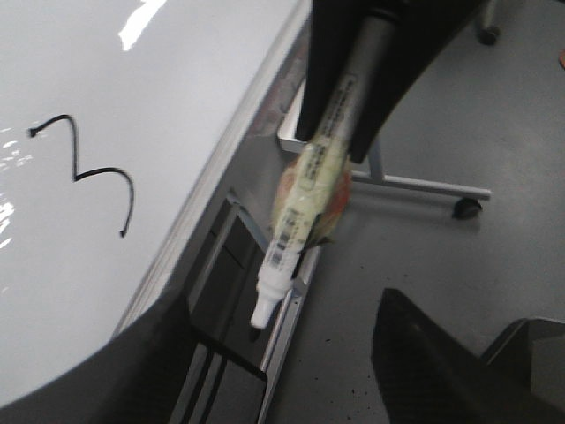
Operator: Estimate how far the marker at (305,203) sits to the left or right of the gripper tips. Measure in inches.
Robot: 0.4 in to the right
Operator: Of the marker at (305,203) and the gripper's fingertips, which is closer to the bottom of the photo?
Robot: the gripper's fingertips
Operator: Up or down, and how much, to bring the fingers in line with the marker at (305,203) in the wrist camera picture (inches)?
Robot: 0.5 in up
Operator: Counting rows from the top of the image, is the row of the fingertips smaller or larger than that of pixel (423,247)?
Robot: larger
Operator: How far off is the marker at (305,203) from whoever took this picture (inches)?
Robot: ~6.4 in
